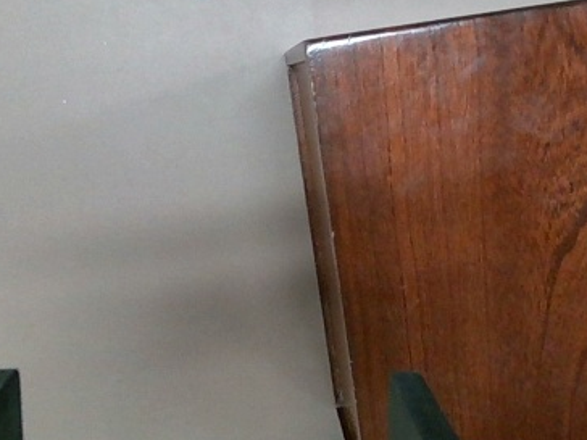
Operator: Can you tell me how I should move the hand, sideways, vertically and forward or back, to get to the dark-brown wooden box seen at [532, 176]? Answer in mm.
Robot: Right: 176 mm / up: 30 mm / forward: 199 mm
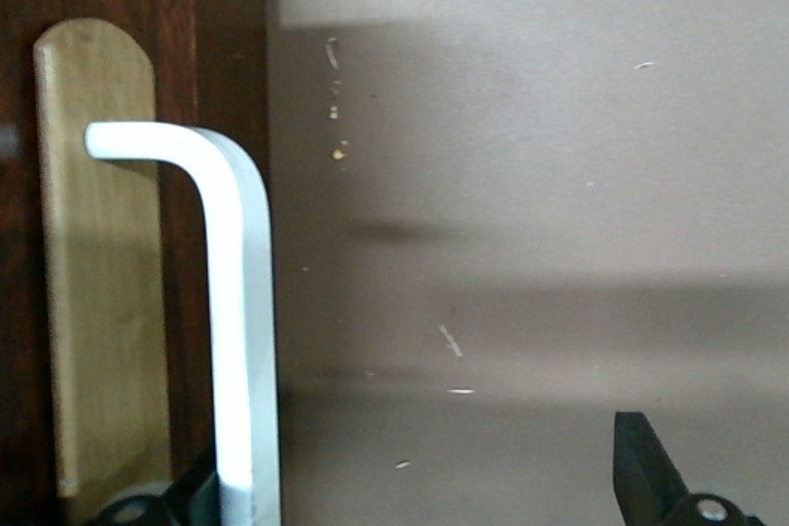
Operator: Can you tell me how I should move the hand, sideways, vertically and forward or back, to get to the handle? Answer in mm.
Robot: Left: 39 mm / up: 72 mm / back: 46 mm
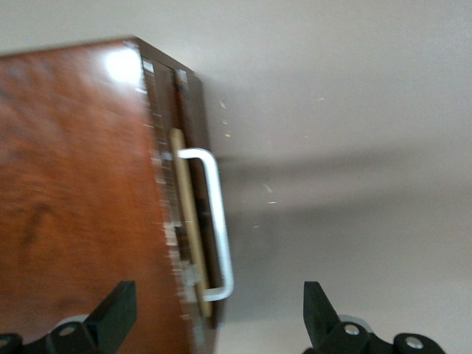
Operator: Can you tell me how I should move the hand, sideways, vertically and forward or back, to get to the handle? Answer in mm.
Robot: Left: 14 mm / down: 70 mm / forward: 131 mm
